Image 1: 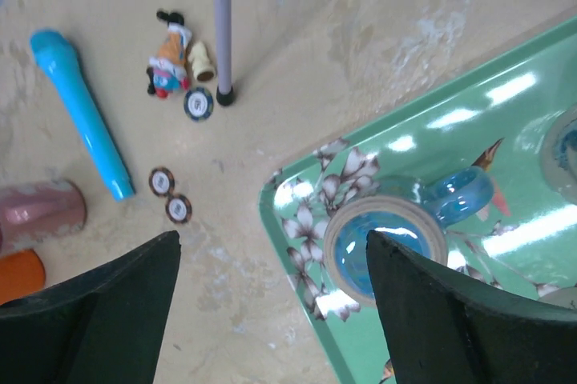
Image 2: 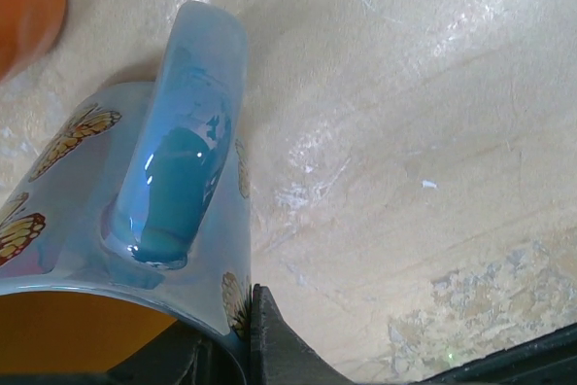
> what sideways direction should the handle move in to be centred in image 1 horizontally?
Left
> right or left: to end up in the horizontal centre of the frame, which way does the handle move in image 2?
Right
